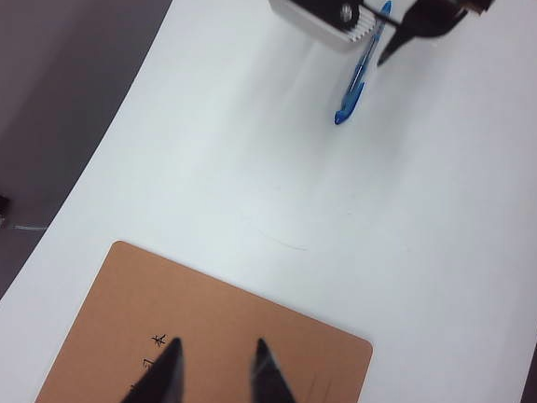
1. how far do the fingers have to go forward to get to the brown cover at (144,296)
22.5 cm.
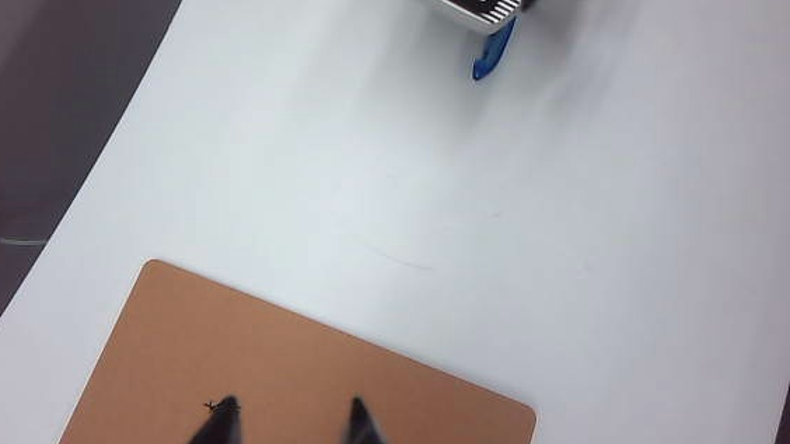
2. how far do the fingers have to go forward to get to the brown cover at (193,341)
22.4 cm.
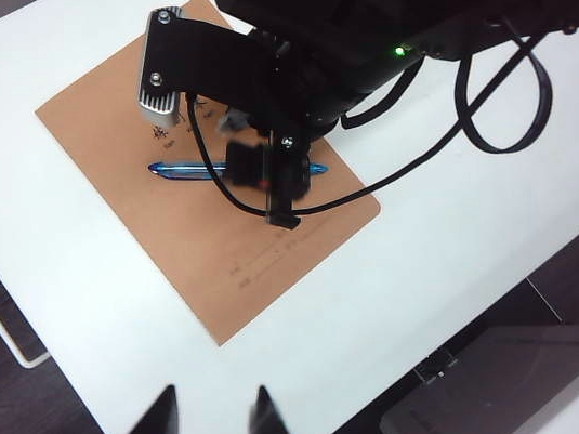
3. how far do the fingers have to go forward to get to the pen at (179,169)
31.0 cm.
